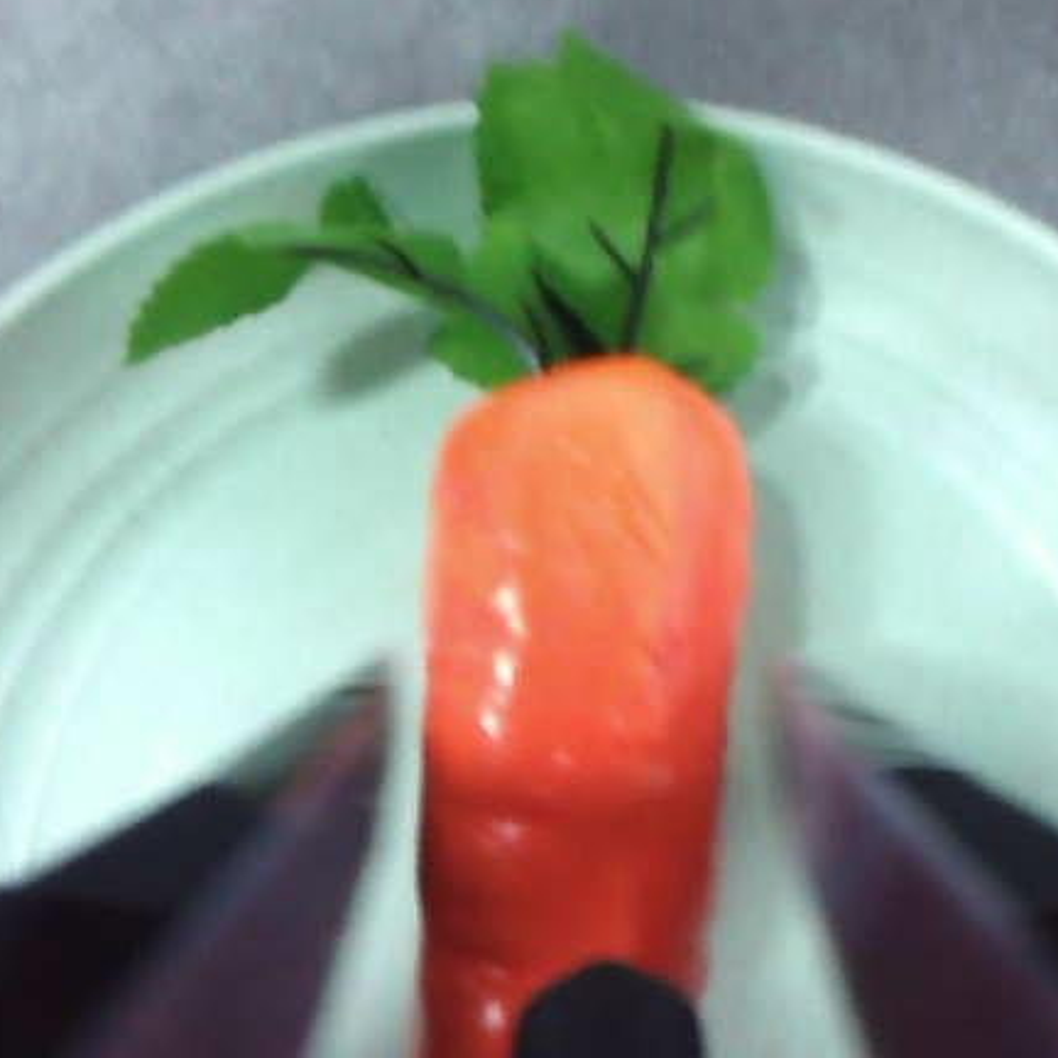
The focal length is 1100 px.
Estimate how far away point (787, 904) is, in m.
0.139
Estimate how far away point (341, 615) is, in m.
0.153
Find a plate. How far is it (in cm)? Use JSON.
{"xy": [1051, 544], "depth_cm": 15.5}
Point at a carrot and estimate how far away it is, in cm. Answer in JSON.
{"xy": [589, 537], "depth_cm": 11.8}
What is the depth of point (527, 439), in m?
0.123
